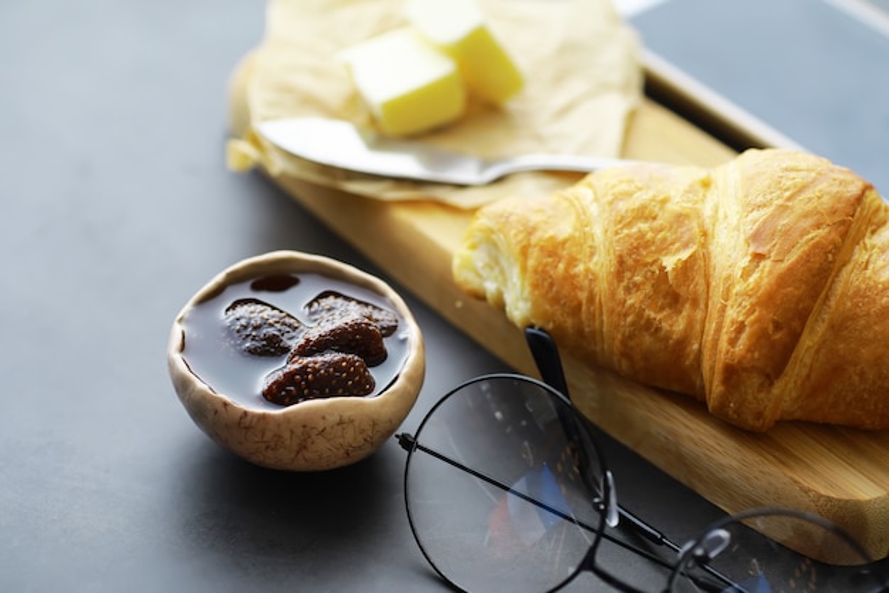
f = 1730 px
Looking at this photo, is the butter cube at (406,83) or the speckled beige bowl at (313,417) farther from where the picture was taken?
(1) the butter cube
(2) the speckled beige bowl
=> (1)
How far apart, point to point, are the speckled beige bowl at (313,417) and the eyeglass temple arm at (561,384)?
(1) 2.9 inches
(2) 1.8 inches
(3) 1.1 inches
=> (1)
What does the butter cube at (406,83) measure across?
(1) 1.2 inches
(2) 2.2 inches
=> (1)
1.2 inches wide hole, the speckled beige bowl at (313,417) pass or not
(1) No
(2) Yes
=> (1)
